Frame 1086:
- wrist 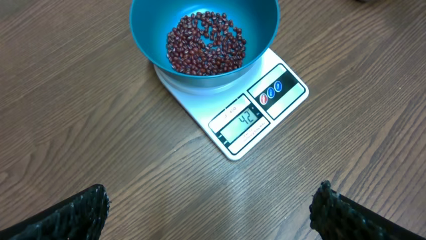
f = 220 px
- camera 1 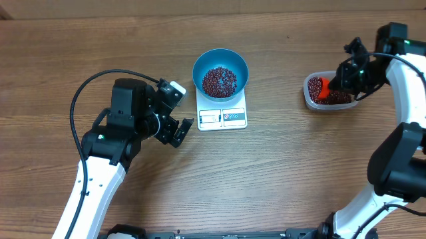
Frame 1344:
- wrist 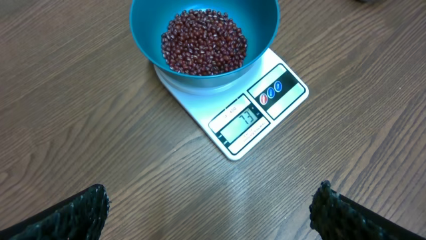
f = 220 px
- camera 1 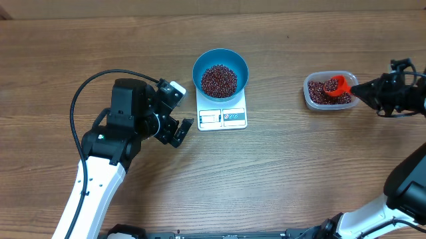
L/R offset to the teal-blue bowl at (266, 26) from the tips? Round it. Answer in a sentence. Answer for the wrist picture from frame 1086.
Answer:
The lateral offset of the teal-blue bowl at (266, 26) from the gripper fingertips is 0.06 meters right.
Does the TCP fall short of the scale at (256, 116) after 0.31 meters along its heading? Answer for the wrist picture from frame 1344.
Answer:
no
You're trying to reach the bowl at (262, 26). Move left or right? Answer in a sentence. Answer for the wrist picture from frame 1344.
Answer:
To grasp the bowl at (262, 26), the jaws have to slide right.
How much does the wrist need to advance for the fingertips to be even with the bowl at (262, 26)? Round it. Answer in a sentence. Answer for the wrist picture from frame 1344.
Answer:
The bowl at (262, 26) lies ahead of the gripper tips, along the gripper axis, by 0.22 meters.
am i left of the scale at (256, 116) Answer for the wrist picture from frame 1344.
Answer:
yes
